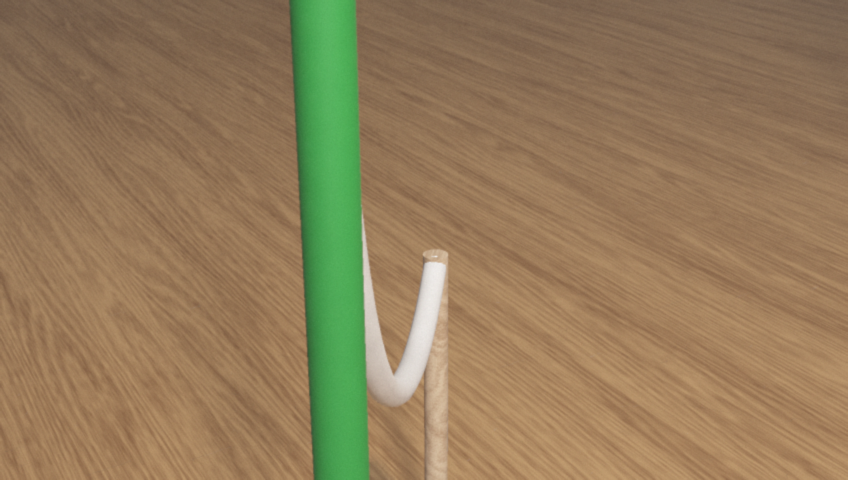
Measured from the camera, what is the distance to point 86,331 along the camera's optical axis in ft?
3.096

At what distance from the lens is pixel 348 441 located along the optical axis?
1.239ft

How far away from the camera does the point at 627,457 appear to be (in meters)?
0.773

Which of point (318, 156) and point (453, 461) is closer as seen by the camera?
point (318, 156)

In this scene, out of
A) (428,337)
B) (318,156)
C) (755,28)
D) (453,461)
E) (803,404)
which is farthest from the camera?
(755,28)

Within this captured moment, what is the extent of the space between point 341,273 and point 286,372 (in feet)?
1.767

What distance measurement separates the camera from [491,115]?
4.860ft

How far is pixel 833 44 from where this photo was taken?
1.814 m

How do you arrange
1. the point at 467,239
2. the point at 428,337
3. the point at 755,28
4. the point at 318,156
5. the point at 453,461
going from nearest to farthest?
the point at 318,156, the point at 428,337, the point at 453,461, the point at 467,239, the point at 755,28

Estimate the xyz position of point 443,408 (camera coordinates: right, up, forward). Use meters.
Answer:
(0.011, -0.092, 0.644)

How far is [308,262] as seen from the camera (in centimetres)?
35.6

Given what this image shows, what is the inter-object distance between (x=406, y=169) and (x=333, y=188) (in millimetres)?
955

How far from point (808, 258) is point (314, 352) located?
2.617ft

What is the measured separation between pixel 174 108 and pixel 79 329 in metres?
0.622

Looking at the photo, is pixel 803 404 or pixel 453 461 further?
pixel 803 404

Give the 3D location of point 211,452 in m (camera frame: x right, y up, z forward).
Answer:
(-0.141, -0.141, 0.782)

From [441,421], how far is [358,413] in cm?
27.5

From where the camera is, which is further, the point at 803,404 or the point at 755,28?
the point at 755,28

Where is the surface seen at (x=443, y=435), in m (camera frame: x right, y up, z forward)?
(0.011, -0.108, 0.651)

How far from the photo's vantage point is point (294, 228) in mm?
1141

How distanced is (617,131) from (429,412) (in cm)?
83.7

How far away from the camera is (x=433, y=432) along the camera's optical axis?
649 millimetres

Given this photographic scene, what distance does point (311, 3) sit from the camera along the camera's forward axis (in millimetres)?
323
